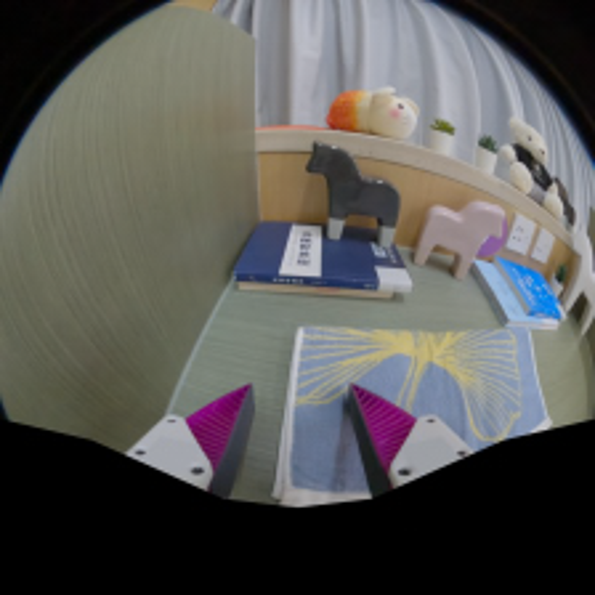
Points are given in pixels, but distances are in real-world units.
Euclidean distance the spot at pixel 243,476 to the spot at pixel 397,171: 446 millimetres.
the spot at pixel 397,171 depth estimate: 317 millimetres.
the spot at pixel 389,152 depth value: 300 millimetres.
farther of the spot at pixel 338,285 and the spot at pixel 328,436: The spot at pixel 338,285.
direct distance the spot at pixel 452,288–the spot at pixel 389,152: 245 millimetres.
